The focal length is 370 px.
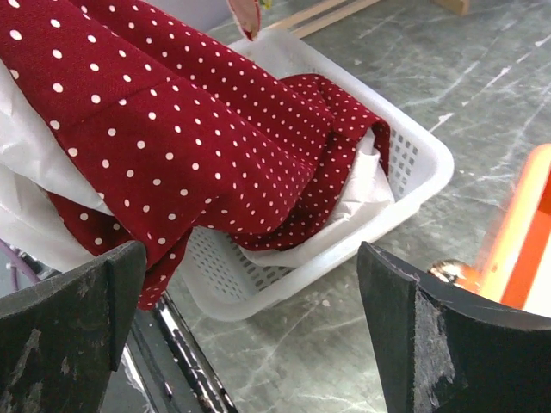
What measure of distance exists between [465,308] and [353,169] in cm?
30.4

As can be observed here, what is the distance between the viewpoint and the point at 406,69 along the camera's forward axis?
56.7 centimetres

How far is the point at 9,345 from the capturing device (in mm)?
69

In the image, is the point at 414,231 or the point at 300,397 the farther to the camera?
the point at 414,231

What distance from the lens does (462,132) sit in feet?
1.573

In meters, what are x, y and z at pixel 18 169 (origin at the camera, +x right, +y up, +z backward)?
(-0.105, 0.015, -0.148)

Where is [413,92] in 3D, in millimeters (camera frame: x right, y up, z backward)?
(198, 163, -538)

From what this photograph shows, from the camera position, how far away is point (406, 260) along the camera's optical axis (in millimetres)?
404

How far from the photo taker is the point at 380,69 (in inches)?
22.84

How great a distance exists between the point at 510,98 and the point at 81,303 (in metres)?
0.562

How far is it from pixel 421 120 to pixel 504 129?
9.9cm

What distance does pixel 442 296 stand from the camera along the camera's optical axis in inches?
3.50

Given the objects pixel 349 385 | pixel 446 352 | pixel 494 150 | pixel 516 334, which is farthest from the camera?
pixel 494 150

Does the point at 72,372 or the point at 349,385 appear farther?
the point at 349,385

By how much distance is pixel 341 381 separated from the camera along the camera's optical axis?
352 mm

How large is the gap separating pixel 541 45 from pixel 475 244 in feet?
1.136

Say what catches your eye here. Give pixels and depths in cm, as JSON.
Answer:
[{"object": "white bin", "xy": [425, 179], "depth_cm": 36.1}]

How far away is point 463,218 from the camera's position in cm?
41.6
